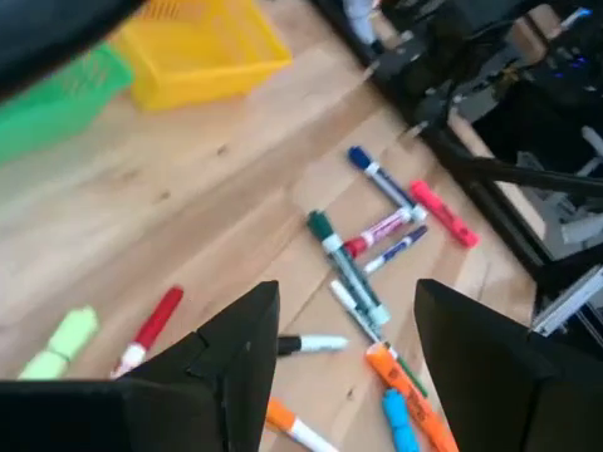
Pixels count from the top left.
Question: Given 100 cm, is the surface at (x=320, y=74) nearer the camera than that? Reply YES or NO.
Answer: YES

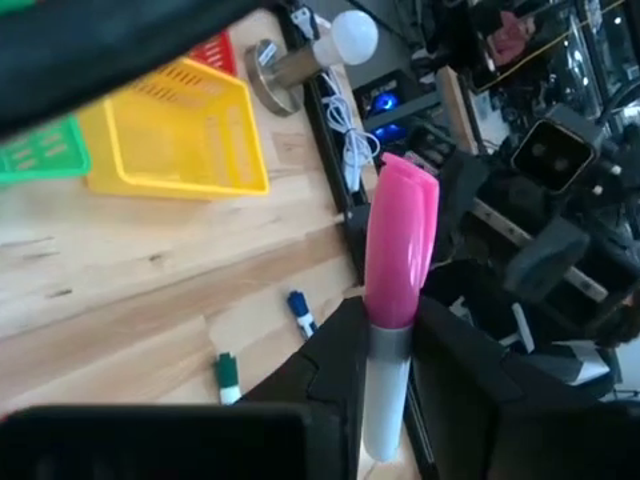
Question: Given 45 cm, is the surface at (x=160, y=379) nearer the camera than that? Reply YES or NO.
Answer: YES

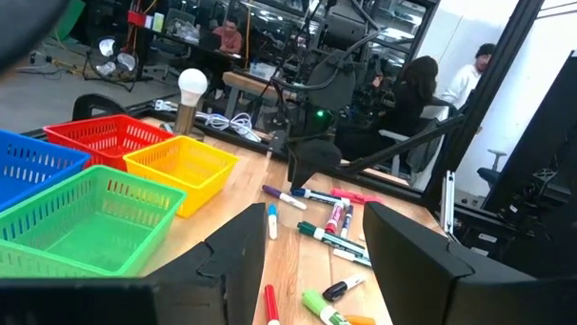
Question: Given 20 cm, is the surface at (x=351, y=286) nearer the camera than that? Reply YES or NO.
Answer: NO

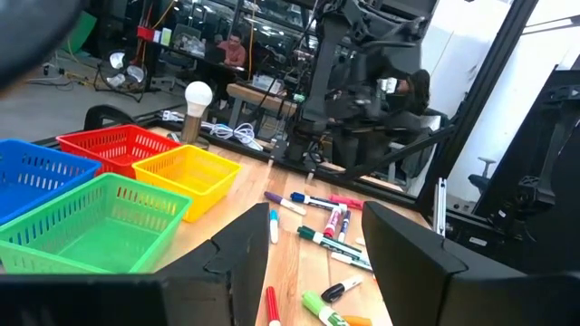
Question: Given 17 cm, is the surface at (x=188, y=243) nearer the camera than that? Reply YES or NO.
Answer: NO

